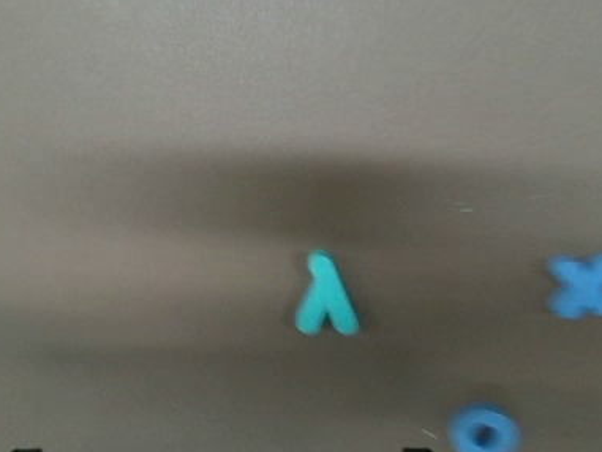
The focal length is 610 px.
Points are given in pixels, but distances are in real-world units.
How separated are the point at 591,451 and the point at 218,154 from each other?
0.669ft

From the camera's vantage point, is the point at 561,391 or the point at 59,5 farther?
the point at 561,391

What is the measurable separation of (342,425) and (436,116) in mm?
135

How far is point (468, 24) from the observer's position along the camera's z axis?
224mm

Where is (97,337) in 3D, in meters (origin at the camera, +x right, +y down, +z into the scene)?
(-0.085, 0.046, 0.249)

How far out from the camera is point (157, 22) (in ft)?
0.721

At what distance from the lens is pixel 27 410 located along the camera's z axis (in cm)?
25.7

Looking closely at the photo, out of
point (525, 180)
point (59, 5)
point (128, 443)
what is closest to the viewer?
point (59, 5)

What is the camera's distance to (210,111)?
0.228 m

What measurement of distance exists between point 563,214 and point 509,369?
6.8 cm

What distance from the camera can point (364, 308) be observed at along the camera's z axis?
0.820 feet

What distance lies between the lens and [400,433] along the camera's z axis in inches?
10.43

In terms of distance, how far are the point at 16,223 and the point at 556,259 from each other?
0.214 metres

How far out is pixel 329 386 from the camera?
0.258 meters

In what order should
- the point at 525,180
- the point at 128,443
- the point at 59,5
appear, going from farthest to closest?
the point at 128,443, the point at 525,180, the point at 59,5

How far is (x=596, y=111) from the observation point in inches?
9.19

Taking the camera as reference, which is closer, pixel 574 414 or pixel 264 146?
pixel 264 146

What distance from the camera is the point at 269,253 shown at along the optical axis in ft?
0.797

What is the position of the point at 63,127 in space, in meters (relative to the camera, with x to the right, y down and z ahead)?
(-0.090, -0.038, 0.228)

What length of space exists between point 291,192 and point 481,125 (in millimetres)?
75

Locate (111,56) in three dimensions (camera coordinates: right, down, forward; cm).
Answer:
(-7.0, -6.3, 22.2)

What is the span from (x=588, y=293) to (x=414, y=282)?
67 mm
